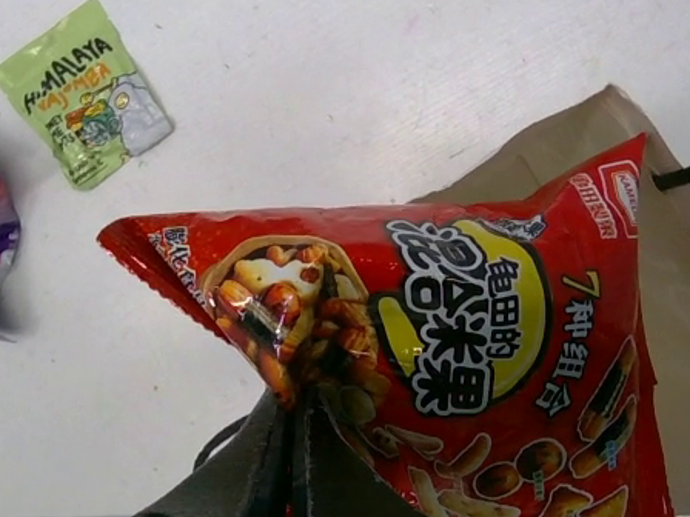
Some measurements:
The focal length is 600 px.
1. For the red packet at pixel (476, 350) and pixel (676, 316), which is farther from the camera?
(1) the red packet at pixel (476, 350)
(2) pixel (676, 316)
(2)
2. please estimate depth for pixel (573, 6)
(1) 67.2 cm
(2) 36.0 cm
(2)
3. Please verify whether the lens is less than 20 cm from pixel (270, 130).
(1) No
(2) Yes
(1)
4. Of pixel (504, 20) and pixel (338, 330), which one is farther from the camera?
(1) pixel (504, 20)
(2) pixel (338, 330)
(1)
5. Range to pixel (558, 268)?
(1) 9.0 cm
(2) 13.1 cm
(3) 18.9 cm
(2)
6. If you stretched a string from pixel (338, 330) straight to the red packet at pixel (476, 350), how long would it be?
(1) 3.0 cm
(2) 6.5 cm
(1)
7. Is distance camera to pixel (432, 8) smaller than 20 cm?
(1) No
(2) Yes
(1)
